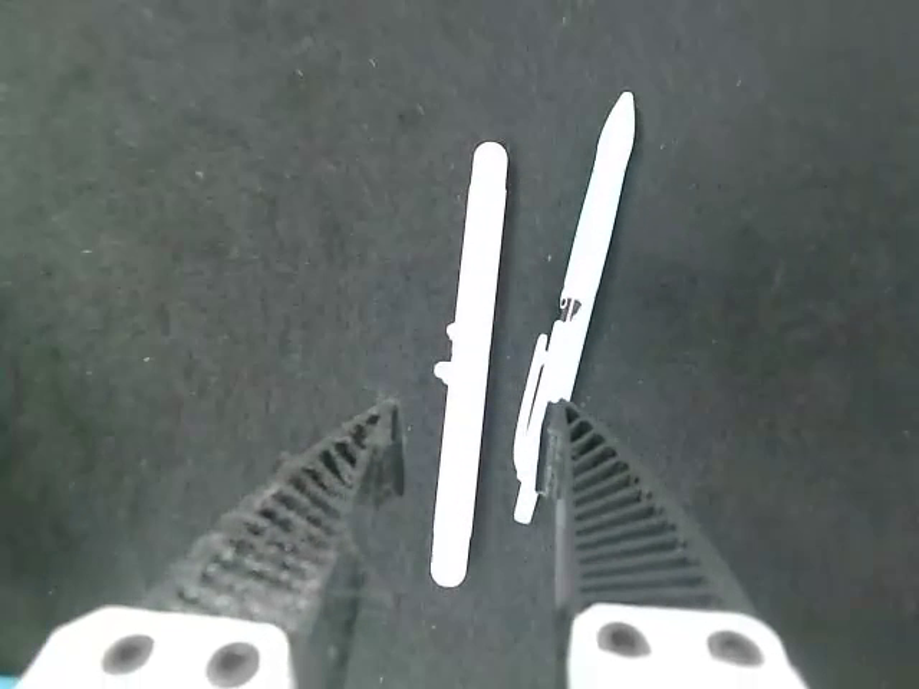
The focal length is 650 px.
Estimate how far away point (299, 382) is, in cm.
22.0
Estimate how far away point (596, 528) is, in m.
0.097
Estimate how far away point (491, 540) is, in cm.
21.4
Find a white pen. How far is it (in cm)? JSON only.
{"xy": [553, 369], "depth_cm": 21.5}
